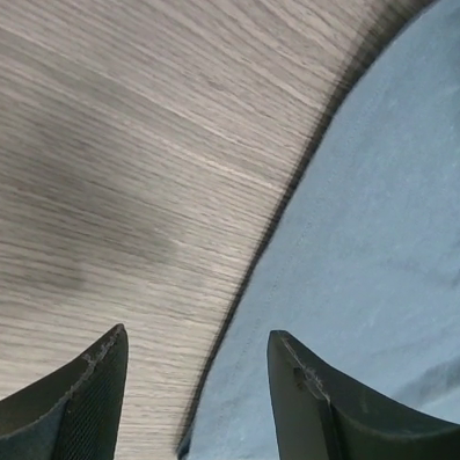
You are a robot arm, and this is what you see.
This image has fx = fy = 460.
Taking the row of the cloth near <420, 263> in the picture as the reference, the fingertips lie below it.
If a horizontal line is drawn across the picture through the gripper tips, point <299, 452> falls below it.
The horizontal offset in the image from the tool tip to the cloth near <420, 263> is 119 mm right.
